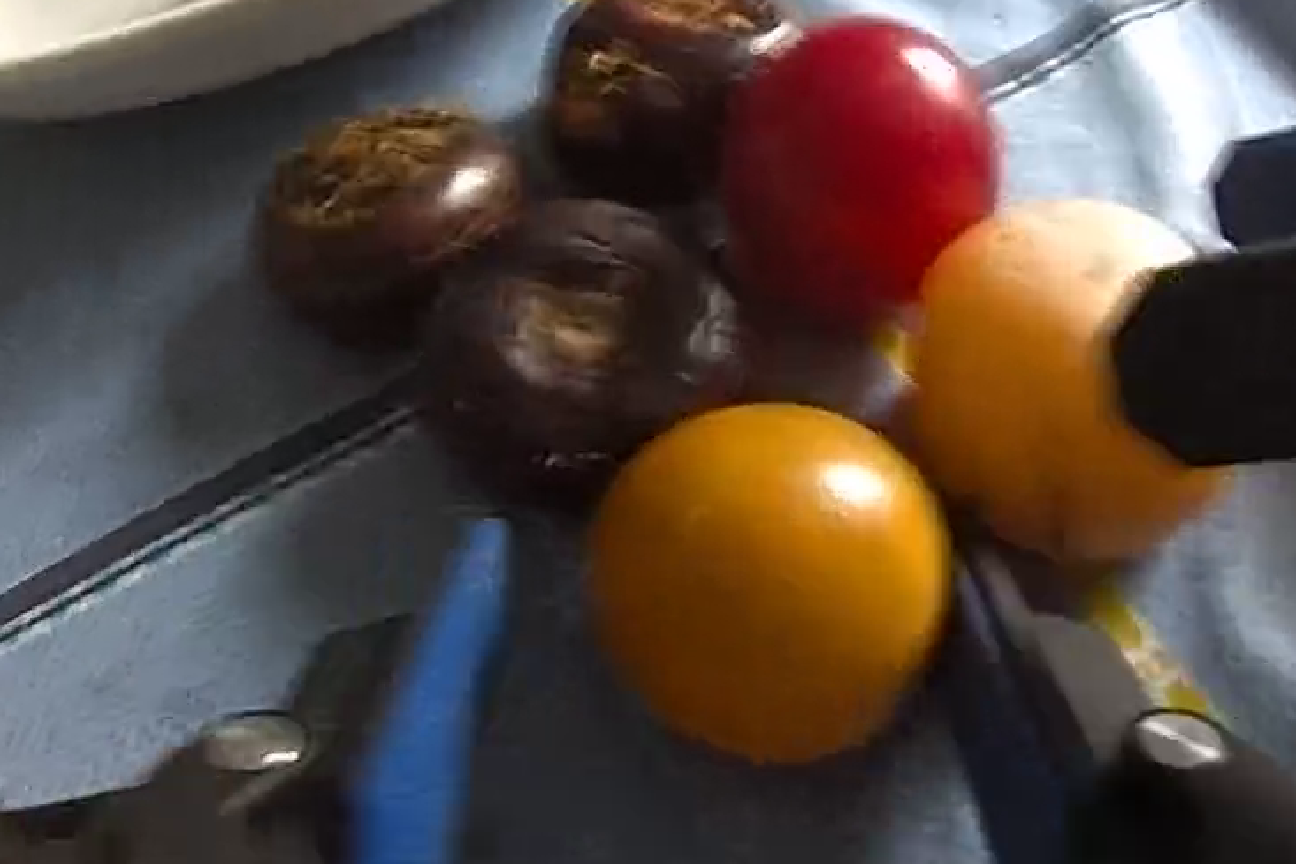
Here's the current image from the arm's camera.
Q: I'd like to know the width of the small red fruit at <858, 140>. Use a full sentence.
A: Measured across, the small red fruit at <858, 140> comes to 3.4 cm.
